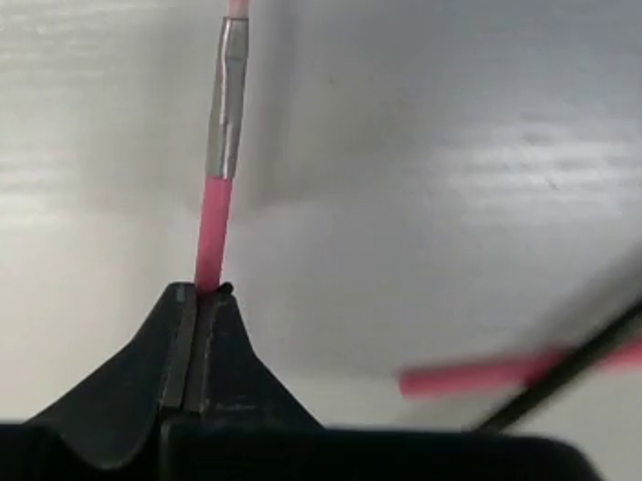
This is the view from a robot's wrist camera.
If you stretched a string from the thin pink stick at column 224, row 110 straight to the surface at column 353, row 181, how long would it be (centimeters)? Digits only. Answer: 3.4
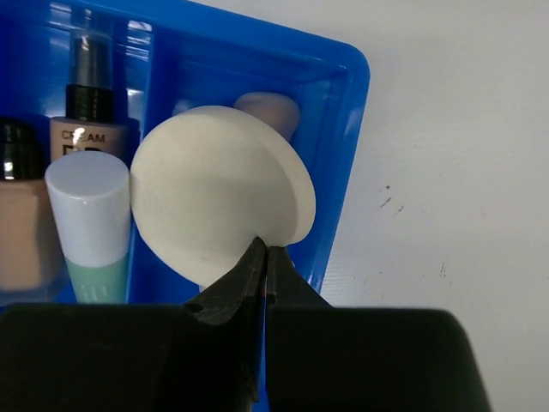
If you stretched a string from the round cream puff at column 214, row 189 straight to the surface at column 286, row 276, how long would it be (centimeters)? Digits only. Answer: 5.6
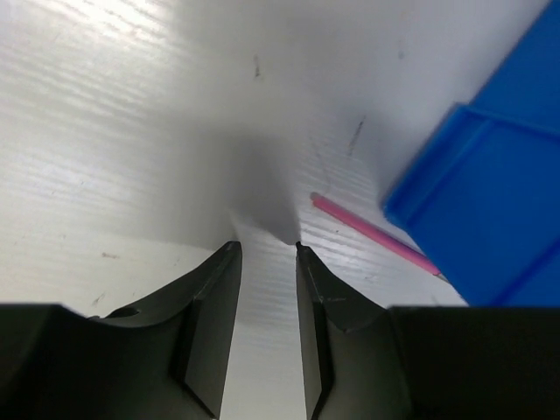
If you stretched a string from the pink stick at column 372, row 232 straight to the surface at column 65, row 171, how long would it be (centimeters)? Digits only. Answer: 12.8
